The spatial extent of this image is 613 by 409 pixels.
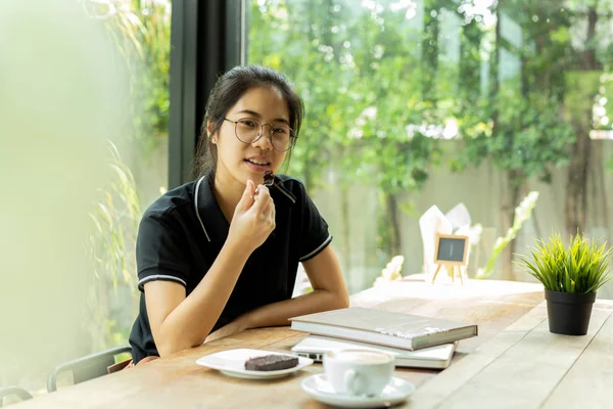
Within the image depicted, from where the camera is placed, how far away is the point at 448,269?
259 cm

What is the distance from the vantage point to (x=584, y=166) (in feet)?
9.21

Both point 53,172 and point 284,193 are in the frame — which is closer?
point 284,193

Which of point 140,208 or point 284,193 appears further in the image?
point 140,208

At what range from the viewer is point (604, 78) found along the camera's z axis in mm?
2746

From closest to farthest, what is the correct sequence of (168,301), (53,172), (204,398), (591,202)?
(204,398)
(168,301)
(53,172)
(591,202)

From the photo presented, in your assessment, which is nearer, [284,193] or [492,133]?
[284,193]

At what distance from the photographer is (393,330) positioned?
1.31 metres

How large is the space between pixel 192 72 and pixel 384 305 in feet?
4.94

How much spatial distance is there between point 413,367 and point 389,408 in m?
0.25

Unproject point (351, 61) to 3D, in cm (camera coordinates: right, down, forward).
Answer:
(19, -61, 312)

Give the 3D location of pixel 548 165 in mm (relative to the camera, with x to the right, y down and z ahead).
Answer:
(947, -154, 2865)

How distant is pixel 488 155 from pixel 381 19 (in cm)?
73

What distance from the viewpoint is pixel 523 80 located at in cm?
288

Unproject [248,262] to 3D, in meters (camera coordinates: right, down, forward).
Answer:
(-0.15, 0.15, 1.84)

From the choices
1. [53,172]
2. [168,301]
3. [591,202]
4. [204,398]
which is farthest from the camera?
[591,202]

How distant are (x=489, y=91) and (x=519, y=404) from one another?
209 cm

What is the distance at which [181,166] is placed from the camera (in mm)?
3057

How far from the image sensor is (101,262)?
2.57 metres

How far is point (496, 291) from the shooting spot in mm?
2330

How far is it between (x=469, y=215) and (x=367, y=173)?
1.51 feet

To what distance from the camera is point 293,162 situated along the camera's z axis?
321cm

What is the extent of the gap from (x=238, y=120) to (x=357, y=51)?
4.64 ft
